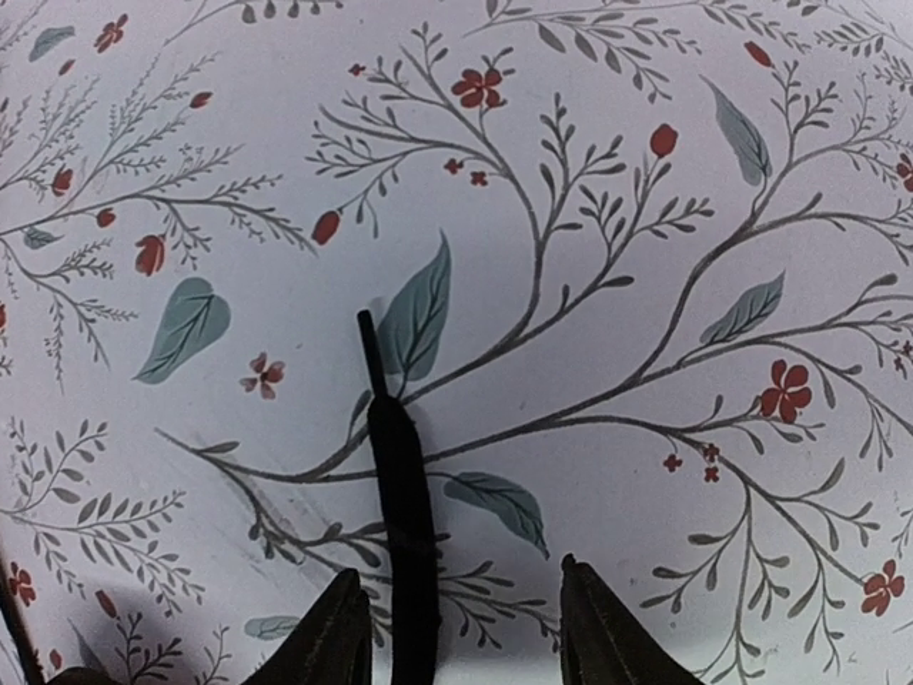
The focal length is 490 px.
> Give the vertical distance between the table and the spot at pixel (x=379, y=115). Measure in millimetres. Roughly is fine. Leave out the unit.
0
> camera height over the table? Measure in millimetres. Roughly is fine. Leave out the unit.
104
